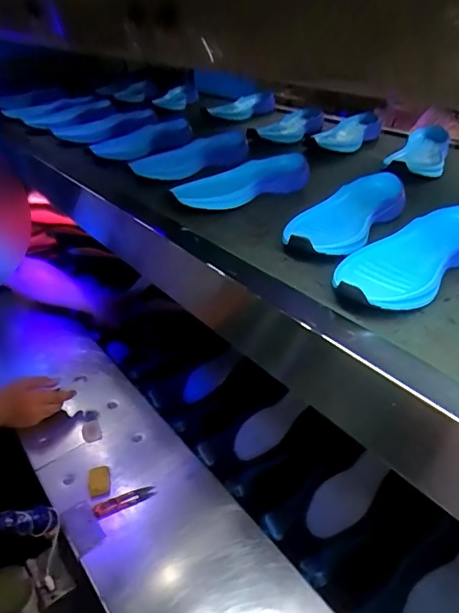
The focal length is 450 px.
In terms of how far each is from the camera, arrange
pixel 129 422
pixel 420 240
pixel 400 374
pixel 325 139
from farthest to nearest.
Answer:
pixel 325 139
pixel 129 422
pixel 420 240
pixel 400 374

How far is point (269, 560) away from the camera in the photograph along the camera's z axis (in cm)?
66.2

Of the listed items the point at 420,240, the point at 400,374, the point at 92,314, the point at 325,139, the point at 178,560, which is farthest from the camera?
the point at 92,314

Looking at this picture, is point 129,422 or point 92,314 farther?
point 92,314

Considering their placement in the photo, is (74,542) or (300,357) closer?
(300,357)

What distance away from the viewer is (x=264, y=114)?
1324mm

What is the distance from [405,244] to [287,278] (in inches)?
6.00

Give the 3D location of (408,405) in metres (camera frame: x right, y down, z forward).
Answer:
(0.354, 0.195, 0.881)

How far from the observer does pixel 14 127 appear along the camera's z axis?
1.26 metres

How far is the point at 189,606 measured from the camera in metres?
0.61

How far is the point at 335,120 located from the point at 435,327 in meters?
0.89

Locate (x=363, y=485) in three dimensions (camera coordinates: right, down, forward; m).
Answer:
(0.228, 0.305, 0.762)

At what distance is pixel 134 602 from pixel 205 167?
2.365 ft

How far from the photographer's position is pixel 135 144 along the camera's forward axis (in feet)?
3.13

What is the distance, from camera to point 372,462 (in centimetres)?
76.9

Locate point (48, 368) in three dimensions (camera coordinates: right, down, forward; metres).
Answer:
(-0.418, 0.143, 1.034)

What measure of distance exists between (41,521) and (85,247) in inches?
34.43

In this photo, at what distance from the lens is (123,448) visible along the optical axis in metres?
0.85

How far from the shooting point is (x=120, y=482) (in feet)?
2.54

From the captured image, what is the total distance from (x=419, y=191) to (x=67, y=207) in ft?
2.35

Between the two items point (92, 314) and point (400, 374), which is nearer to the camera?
point (400, 374)

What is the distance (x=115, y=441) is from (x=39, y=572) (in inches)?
9.33

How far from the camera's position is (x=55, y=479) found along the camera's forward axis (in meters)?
0.79
